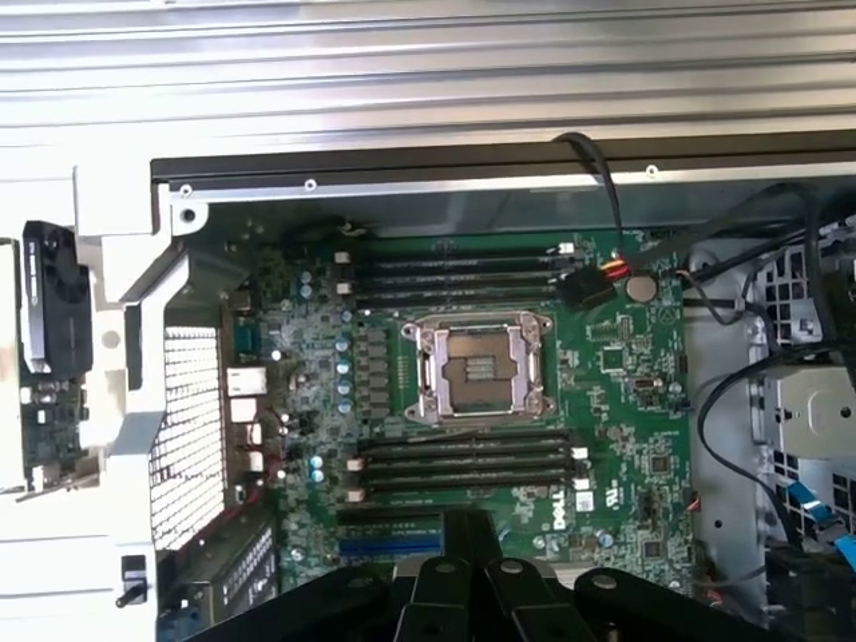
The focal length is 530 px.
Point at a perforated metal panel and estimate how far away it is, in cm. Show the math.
Location: (187, 415)
Edge pixels: (187, 327), (187, 541)
Size in pixels = 541 − 327 = 214 px
Actual size ≈ 11.0 cm
Distance from the camera = focal length × actual size ÷ size in pixels = 530 × 11.0 ÷ 214 = 27.2 cm
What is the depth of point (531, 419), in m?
0.36
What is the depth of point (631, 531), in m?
0.36
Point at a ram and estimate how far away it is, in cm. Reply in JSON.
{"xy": [462, 466], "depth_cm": 35.8}
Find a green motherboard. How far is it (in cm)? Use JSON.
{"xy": [614, 400], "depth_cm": 36.1}
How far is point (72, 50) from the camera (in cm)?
38.4
